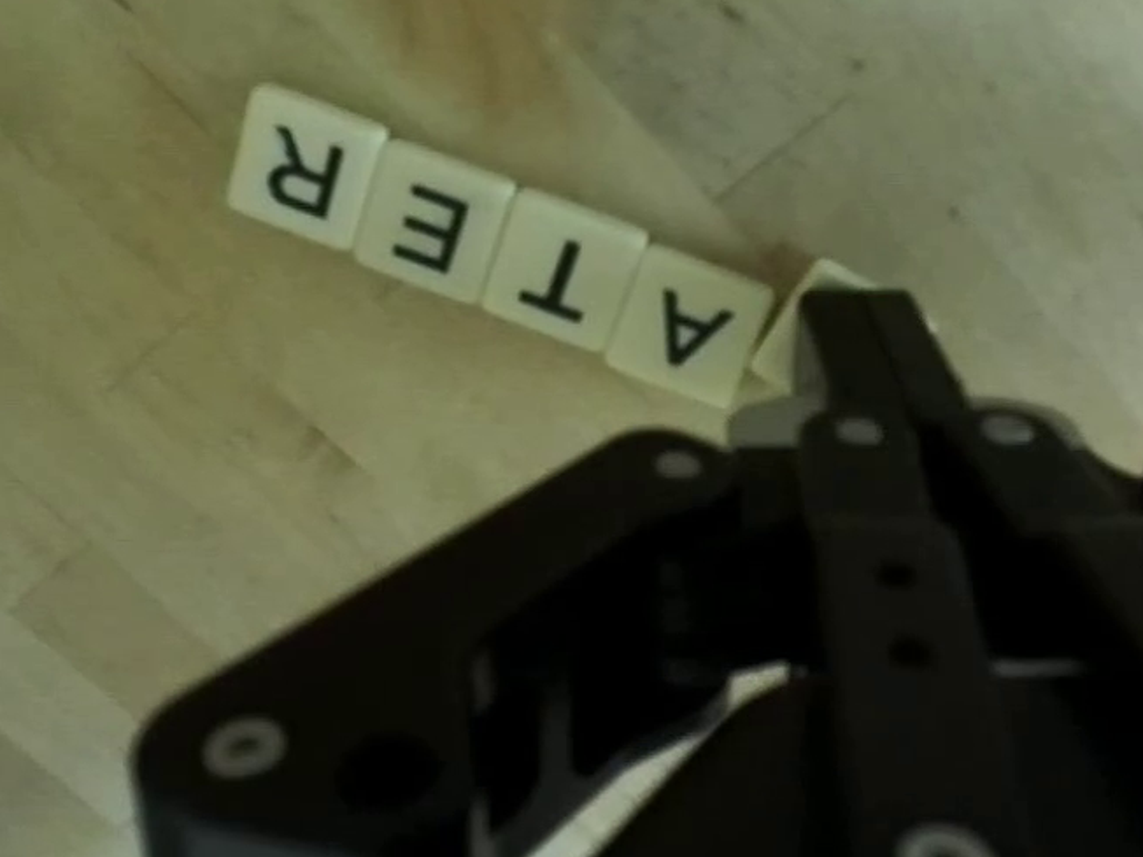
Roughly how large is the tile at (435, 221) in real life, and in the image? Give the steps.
Actual size ≈ 1.8 cm
Opposite edges: (367, 199), (497, 242)
Apparent size = sqrt((497 - 367)^2 + (242 - 199)^2) = 137 px
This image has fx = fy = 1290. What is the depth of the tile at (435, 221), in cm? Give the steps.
Distance = focal length * actual size / apparent size = 1290 * 1.8 / 137 = 16.9 cm
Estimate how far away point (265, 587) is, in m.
0.208
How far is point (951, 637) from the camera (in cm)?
9.0
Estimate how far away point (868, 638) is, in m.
0.090
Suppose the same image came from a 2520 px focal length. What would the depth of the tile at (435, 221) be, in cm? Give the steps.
Distance = focal length * actual size / apparent size = 2520 * 1.8 / 137 = 33.1 cm
